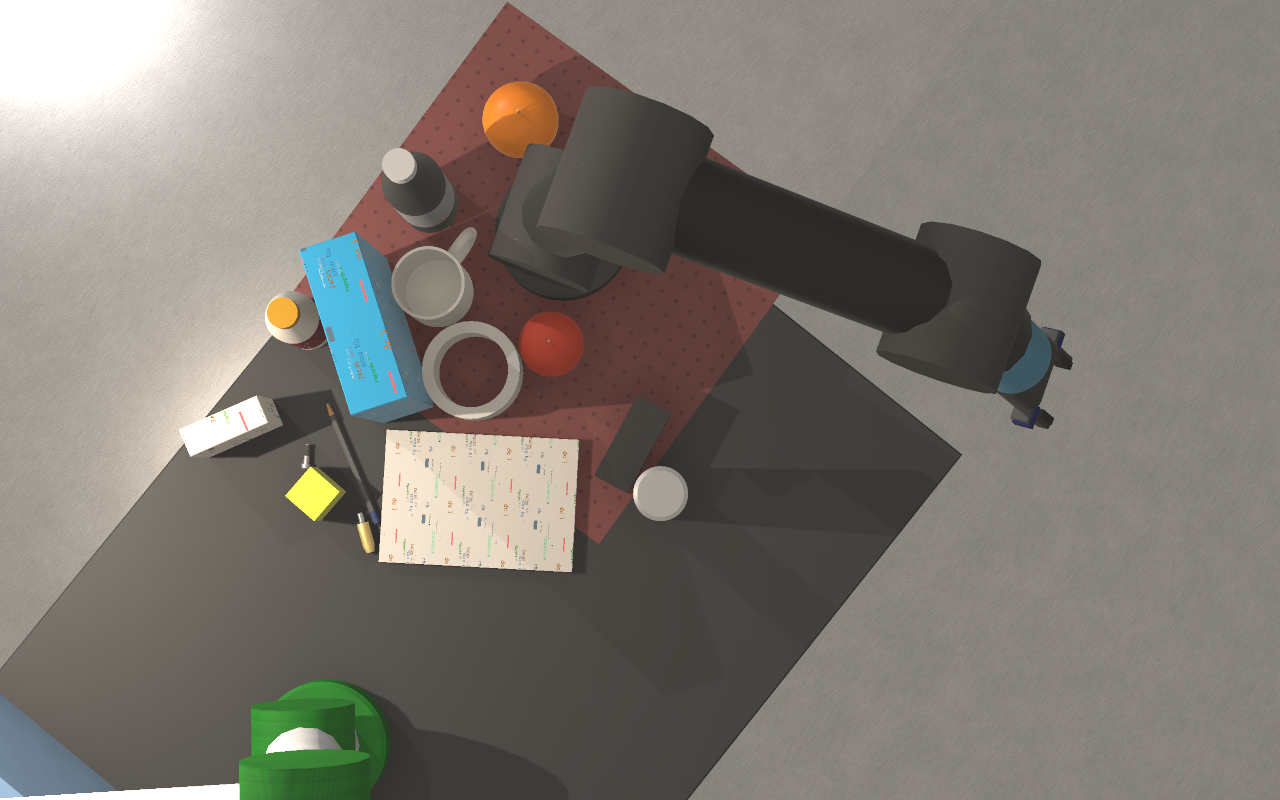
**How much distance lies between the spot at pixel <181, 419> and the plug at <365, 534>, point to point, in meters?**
1.05 metres.

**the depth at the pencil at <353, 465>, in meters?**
1.84 metres.

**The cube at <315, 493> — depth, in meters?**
1.81 metres.

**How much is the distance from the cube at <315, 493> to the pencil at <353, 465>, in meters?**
0.05 metres.

